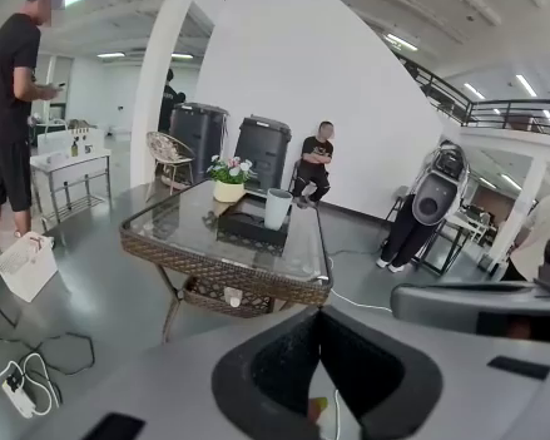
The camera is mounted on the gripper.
### Need depth of the spot at (x=139, y=245) from the camera. I need it in centimeters.
48

### The spot at (x=454, y=277) from the table @ (x=223, y=273), distance? I need it in centimeters.
286

### How far into the scene is the spot at (x=399, y=196), counting from the camera? I need it in centimeters.
267

### Checking: how far is the flower pot @ (x=228, y=183) from my camera right now? I need it in centimeters.
77

### Which is closer: the tray @ (x=242, y=226), the table @ (x=223, y=273)?
table

### Which of these is closer to the viewer: the spot at (x=333, y=93) or the cup @ (x=277, y=207)?
cup @ (x=277, y=207)

